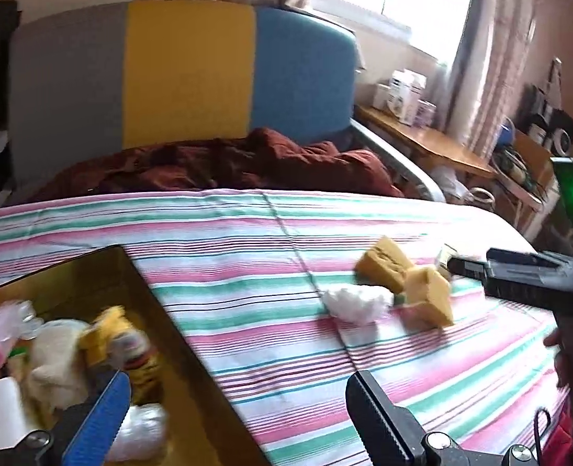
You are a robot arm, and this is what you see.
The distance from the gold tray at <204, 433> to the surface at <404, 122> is 140 centimetres.
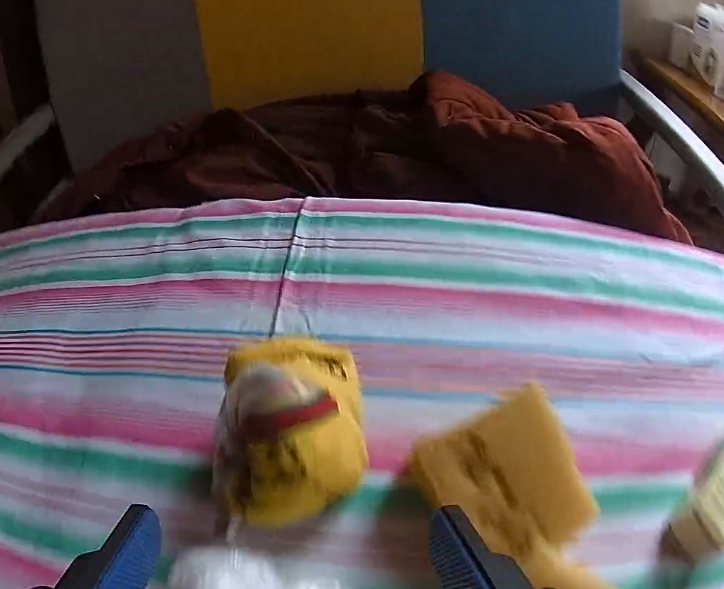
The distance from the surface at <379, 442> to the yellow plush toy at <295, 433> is 6 centimetres.
